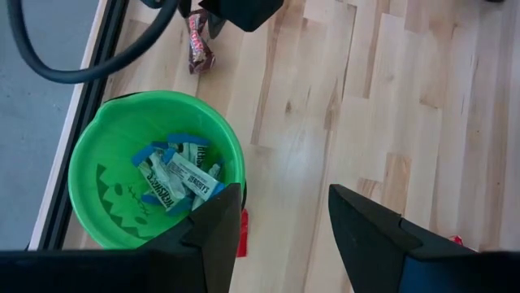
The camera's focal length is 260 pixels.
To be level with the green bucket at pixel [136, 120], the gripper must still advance 18.7 centimetres.
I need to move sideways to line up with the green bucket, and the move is 15.1 centimetres to the left.
